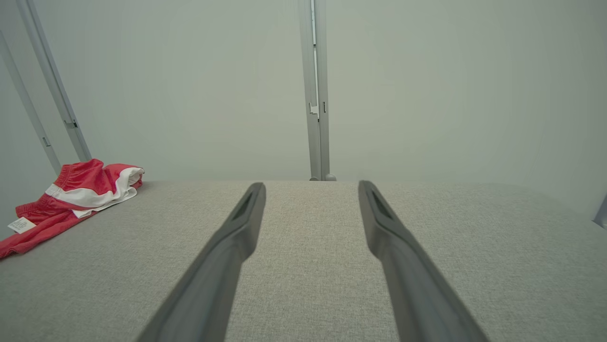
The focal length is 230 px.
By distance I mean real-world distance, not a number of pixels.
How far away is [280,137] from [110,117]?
718 mm

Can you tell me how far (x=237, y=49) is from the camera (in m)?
0.75

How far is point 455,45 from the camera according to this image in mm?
648

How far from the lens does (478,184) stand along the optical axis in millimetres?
494

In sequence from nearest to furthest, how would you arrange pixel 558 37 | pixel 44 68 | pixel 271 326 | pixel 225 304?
pixel 225 304 < pixel 271 326 < pixel 558 37 < pixel 44 68

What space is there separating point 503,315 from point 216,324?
0.957 ft

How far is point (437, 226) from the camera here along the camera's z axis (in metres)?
0.35

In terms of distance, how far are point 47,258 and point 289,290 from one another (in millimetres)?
398

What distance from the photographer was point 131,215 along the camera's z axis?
17.41 inches

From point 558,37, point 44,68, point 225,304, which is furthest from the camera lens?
point 44,68

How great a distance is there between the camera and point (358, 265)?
0.29m

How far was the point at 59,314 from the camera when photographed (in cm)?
26.1

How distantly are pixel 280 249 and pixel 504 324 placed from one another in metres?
0.25

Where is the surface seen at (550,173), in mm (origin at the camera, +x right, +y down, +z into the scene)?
(795, 5, 724)

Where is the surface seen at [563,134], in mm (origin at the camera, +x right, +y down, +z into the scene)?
(790, -112, 675)

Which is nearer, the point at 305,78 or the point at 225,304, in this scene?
the point at 225,304

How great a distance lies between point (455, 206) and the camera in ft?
1.31

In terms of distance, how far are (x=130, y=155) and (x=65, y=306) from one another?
34.48 inches

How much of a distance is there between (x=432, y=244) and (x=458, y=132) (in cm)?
56.9

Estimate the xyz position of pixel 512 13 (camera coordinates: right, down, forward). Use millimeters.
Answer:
(560, -423, 592)

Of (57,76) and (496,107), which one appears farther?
(57,76)

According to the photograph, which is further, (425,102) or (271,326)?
(425,102)

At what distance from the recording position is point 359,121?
781 mm
